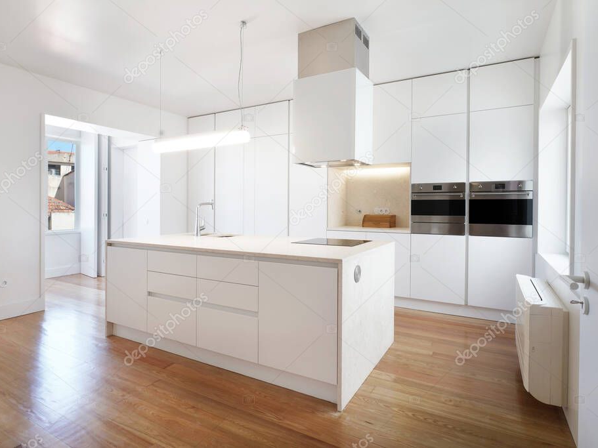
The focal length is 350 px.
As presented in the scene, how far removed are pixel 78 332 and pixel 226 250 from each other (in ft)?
6.46

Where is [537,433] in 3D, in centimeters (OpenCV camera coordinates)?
(124, 109, 184)

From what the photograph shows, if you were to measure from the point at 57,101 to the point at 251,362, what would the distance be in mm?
3953

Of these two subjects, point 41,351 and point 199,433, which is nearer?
point 199,433

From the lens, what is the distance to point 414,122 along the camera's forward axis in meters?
4.02

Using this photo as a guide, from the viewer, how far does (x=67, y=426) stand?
186 centimetres

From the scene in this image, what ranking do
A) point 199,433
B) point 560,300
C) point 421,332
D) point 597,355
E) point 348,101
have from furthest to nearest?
1. point 421,332
2. point 348,101
3. point 560,300
4. point 199,433
5. point 597,355

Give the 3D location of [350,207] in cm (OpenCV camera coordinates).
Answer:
(75, -24, 507)

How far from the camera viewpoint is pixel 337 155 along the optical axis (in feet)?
9.20

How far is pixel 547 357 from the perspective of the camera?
2054 millimetres

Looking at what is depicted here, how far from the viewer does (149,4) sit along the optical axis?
8.71 ft

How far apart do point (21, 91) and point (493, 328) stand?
18.4 feet

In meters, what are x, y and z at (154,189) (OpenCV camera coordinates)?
(-2.34, -0.56, 5.66)

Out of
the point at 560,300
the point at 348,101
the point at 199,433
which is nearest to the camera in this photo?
the point at 199,433

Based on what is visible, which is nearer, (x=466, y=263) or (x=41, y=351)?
(x=41, y=351)

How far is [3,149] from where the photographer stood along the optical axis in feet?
12.3

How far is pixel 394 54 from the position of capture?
3460 millimetres

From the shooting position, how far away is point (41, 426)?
185 centimetres

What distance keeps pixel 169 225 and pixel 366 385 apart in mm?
4373

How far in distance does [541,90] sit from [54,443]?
14.4ft

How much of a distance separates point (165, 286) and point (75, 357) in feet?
2.88

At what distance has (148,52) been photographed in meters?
3.49

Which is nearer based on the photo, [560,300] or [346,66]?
[560,300]
